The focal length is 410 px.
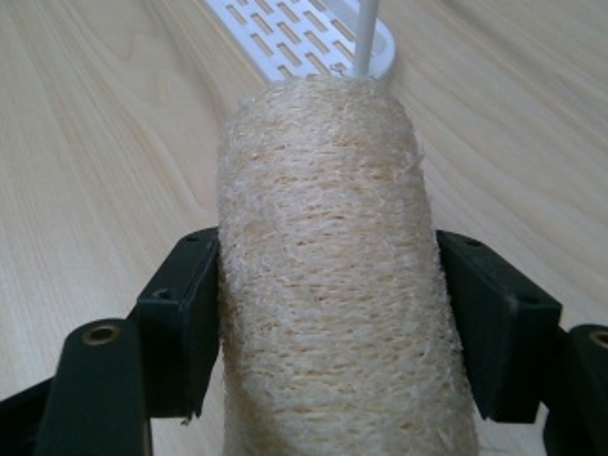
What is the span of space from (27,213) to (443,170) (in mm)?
198

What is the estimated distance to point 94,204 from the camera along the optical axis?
19.1cm

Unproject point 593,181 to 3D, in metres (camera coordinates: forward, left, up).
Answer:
(0.195, -0.134, 0.021)

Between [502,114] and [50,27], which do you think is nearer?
[502,114]

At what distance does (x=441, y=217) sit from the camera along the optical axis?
18.6 cm

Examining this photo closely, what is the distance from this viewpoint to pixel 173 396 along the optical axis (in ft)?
0.219

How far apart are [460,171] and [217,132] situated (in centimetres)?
12.1

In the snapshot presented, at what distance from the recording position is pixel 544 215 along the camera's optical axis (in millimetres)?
187

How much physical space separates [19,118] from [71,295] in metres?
0.113

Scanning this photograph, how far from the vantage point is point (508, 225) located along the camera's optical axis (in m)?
0.185

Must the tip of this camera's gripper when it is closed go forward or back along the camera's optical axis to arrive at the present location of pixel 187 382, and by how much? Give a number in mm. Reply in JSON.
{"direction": "back", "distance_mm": 46}

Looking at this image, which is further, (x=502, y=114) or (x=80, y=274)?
(x=502, y=114)

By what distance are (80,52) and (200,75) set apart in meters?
0.078

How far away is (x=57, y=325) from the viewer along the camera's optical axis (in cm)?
16.4

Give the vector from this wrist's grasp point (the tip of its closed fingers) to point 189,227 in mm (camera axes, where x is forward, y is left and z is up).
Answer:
(72, 56, 7)

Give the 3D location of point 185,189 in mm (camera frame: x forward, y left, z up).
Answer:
(194, 56, 18)

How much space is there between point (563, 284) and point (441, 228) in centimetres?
5.2

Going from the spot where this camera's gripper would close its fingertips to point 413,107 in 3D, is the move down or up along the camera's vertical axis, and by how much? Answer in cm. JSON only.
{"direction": "up", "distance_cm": 6.9}

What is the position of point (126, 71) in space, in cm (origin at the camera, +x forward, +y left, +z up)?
(23.0, 10.1, 8.9)

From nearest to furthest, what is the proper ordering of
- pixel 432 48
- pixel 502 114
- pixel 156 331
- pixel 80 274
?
1. pixel 156 331
2. pixel 80 274
3. pixel 502 114
4. pixel 432 48

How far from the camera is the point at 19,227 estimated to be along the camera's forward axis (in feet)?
0.608

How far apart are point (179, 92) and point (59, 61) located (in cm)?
8.0

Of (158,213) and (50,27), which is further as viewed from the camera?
(50,27)

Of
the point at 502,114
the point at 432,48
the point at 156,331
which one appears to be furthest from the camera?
the point at 432,48

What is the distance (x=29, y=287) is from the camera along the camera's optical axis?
0.172 metres

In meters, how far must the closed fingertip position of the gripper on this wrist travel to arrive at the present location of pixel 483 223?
0.105

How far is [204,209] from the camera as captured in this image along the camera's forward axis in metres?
0.188
